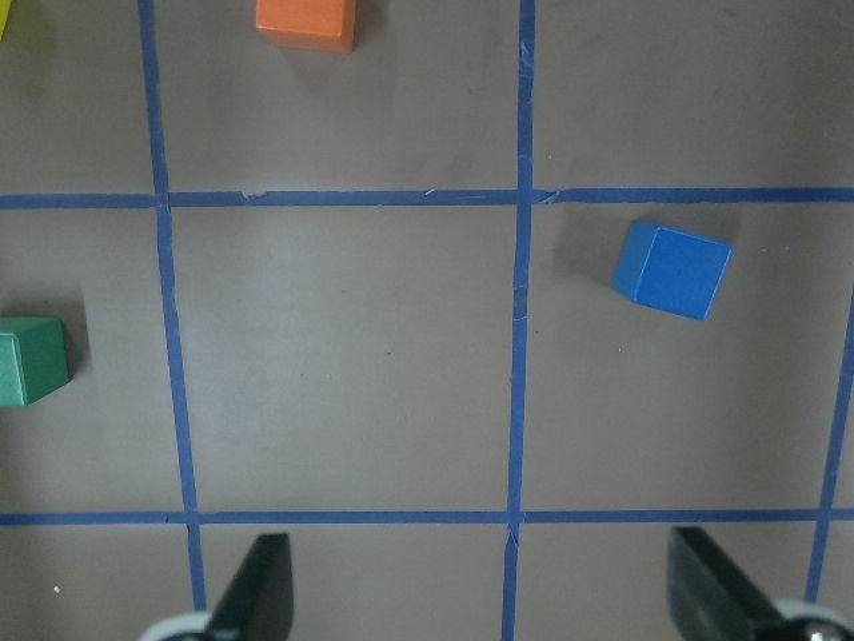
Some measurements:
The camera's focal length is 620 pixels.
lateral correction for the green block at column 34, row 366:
left
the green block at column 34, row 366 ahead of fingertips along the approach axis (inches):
10
